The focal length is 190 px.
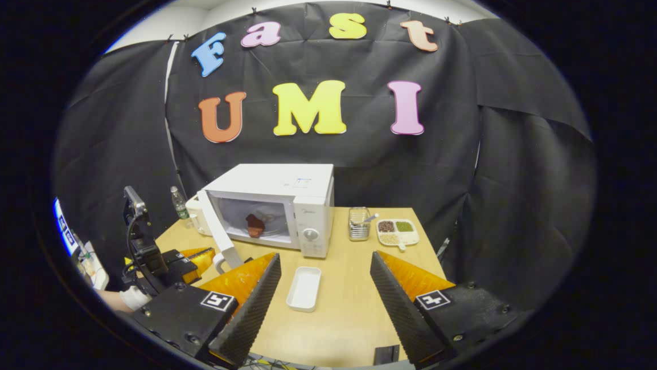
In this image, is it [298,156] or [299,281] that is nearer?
[299,281]

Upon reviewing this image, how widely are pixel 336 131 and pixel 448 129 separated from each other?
588 millimetres

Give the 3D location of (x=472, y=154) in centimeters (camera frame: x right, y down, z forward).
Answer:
(79.2, -18.9, 75.4)

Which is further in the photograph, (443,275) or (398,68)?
(398,68)

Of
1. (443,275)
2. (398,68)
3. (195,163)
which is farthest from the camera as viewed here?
(195,163)

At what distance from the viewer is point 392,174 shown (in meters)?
0.891

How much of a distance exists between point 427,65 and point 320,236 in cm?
100.6

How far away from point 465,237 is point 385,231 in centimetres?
65.0

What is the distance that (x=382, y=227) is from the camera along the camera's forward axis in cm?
70.6

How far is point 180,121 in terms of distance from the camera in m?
0.794

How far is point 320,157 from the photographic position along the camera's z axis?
2.982ft

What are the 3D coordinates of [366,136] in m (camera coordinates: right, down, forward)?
(0.183, -0.263, 0.837)

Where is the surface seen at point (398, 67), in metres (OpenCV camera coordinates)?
(0.354, -0.650, 0.667)

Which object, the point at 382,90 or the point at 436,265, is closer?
the point at 436,265

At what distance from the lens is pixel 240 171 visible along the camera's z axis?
684mm

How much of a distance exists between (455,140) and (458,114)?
0.163 metres

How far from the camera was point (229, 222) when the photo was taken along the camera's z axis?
2.110 ft

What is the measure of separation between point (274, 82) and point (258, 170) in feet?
1.763

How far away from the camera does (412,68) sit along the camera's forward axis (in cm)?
65.0

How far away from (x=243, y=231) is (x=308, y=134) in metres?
0.595

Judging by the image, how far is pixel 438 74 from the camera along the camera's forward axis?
0.626 metres

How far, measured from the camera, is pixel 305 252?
0.551 meters

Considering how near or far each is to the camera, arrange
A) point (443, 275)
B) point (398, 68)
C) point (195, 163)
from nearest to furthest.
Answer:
point (443, 275)
point (398, 68)
point (195, 163)
